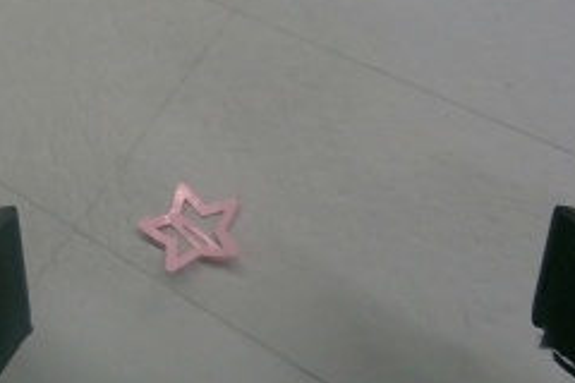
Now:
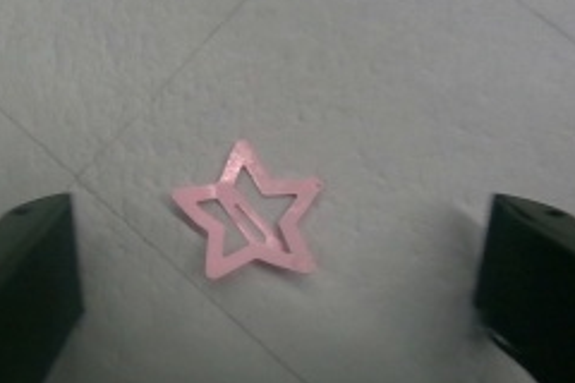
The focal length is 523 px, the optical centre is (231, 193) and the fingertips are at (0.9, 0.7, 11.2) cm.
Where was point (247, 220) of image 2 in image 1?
[193, 234]
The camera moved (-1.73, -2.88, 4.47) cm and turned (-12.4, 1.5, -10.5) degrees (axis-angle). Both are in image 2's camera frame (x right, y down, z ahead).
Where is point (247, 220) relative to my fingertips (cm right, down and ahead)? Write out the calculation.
Same point in image 1: (193, 234)
Lens distortion: small
Corrected for the turn = (193, 234) rotated by (12.4, -1.5, 10.5) degrees = (182, 112)
Parallax in y = 112 - 220 = -108 px
Pixels from centre = 112 - 193 = -81 px
Depth = (focal length * move down - pixels from centre * move ahead) / parallax = (523 * (-2.88) - (-81) * 4.47) / (-108) = (-1506.24 - (-362.07)) / (-108) = -1144.17 / (-108) = 10.6 cm
Right of the camera = (x - centre x) * depth / focal length = (247 - 231) * 10.6 / 523 = 0.3 cm
Down from the camera = (y - centre y) * depth / focal length = (220 - 193) * 10.6 / 523 = 0.5 cm
Offset = (right, down, depth) - fingertips = (0.3, 0.5, 10.6) - (0.9, 0.7, 11.2) = (-0.6, -0.2, -0.6) cm
Would closing now pinch that exact spot? yes
